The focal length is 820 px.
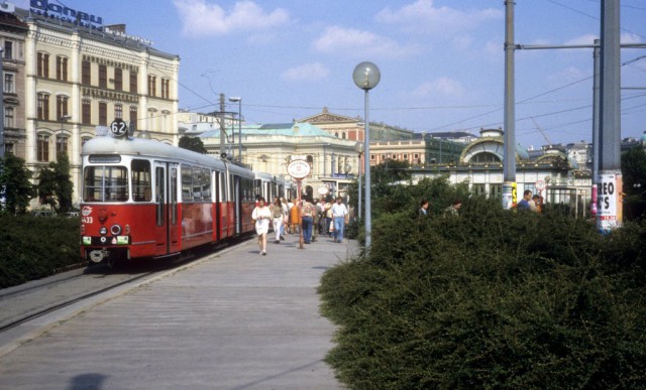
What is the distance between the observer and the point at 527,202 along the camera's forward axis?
2094cm

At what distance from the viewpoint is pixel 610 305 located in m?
5.98

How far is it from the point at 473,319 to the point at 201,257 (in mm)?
19040

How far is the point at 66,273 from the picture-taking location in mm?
20469

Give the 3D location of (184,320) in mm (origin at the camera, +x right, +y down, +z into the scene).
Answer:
(-1967, 1788, 11578)

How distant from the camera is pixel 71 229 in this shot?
23.7 meters

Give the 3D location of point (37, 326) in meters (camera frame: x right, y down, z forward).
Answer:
(-4.05, 1.87, 11.62)

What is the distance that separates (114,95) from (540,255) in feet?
247

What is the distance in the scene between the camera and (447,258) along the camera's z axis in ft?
28.7

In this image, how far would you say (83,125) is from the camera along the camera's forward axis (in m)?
76.7

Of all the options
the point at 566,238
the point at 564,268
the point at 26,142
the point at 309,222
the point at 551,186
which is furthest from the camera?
the point at 26,142

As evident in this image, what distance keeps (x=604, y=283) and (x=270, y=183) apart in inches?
1467

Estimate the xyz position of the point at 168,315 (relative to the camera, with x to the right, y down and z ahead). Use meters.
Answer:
(-2.28, 1.79, 12.05)

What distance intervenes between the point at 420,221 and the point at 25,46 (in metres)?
65.3

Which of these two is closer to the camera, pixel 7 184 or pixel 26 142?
pixel 7 184

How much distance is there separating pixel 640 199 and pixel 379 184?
875 inches

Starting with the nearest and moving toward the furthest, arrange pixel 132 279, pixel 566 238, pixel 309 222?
pixel 566 238, pixel 132 279, pixel 309 222

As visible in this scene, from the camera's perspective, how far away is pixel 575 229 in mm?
8820

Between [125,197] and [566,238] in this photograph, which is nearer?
[566,238]

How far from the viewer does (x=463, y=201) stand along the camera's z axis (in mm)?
13141

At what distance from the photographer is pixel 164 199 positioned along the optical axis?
1972 centimetres

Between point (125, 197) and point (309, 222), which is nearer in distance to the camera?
point (125, 197)

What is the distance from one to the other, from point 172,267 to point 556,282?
15647mm
